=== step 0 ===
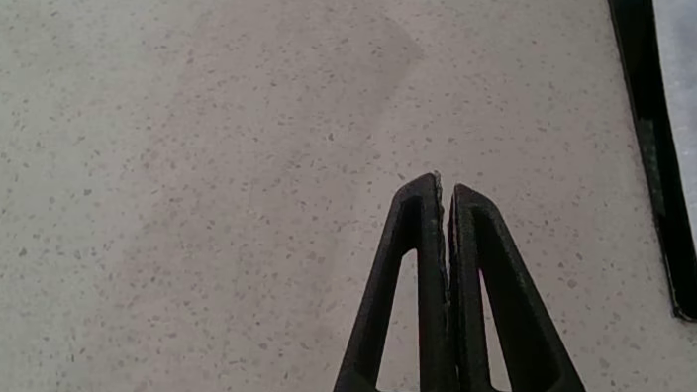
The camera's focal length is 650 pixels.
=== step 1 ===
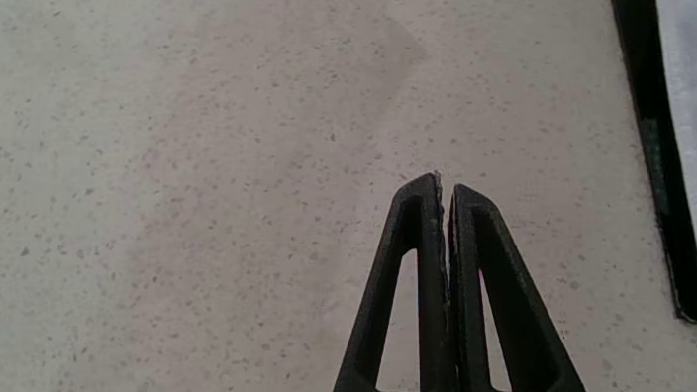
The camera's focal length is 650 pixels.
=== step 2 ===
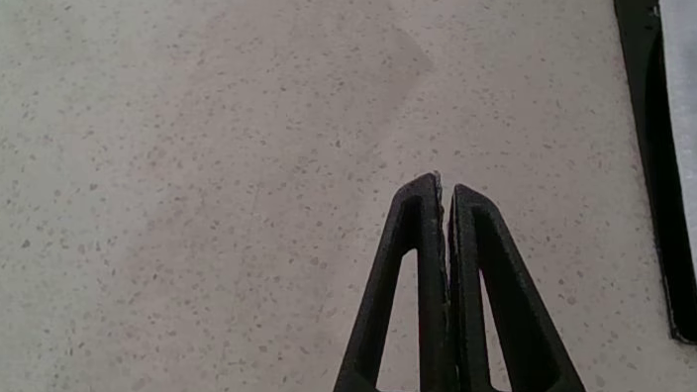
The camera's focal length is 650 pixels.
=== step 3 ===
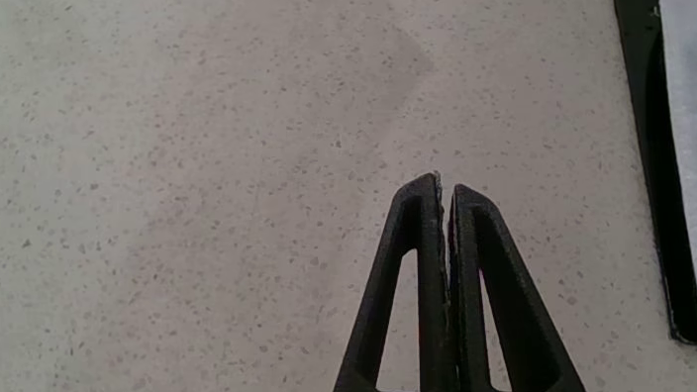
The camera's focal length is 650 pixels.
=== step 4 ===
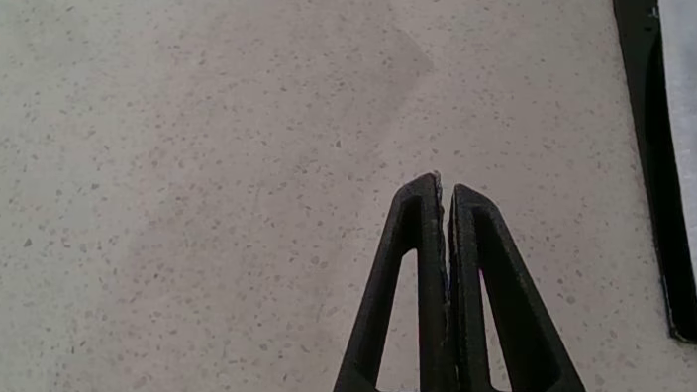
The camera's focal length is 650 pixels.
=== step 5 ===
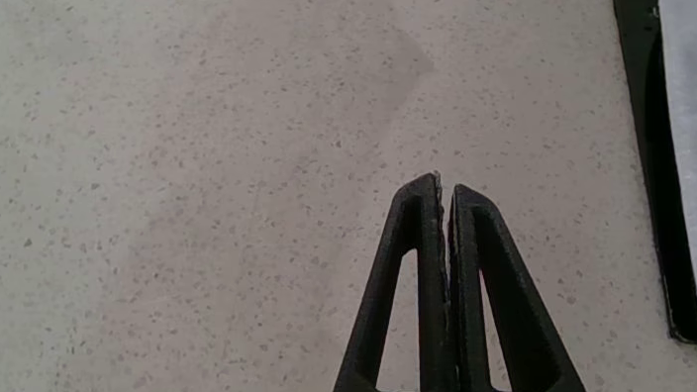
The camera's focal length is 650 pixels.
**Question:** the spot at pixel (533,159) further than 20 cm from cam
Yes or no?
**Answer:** Yes.

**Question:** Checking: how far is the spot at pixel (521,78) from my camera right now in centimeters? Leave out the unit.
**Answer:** 39.1

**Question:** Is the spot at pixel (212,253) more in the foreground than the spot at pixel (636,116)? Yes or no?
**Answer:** Yes.

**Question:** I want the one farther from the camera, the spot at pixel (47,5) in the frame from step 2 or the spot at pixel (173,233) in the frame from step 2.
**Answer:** spot at pixel (47,5) in the frame from step 2

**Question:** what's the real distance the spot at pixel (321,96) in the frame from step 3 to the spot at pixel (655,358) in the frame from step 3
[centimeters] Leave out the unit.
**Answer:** 22.7

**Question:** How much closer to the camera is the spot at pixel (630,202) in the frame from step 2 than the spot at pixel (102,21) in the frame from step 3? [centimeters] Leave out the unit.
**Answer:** 7.5

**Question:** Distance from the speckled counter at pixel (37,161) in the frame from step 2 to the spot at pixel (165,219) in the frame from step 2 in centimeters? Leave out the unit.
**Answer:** 8.2

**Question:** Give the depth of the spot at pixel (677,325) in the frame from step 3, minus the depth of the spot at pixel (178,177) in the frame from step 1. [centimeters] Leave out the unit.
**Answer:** -4.8

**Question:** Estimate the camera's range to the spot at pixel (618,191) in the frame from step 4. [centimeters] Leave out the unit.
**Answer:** 34.2

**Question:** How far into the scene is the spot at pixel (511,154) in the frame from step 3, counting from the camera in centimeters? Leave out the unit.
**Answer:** 35.6

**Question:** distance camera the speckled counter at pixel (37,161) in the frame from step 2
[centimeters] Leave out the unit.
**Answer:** 35.0

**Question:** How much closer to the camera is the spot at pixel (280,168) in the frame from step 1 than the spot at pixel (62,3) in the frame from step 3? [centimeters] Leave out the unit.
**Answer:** 7.7

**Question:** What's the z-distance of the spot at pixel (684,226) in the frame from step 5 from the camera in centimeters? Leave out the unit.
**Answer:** 32.4

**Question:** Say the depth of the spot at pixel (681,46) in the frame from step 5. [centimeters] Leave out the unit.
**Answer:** 39.1

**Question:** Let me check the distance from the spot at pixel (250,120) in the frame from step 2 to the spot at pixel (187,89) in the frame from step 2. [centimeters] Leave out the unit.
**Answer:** 4.4

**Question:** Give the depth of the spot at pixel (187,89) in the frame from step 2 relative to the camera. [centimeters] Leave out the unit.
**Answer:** 38.0

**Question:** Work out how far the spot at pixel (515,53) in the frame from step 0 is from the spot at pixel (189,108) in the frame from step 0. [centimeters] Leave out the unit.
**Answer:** 19.6

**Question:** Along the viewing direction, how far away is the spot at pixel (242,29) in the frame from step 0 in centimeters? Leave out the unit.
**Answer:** 40.7

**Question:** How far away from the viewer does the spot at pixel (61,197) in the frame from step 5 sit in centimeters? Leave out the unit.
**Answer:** 33.8

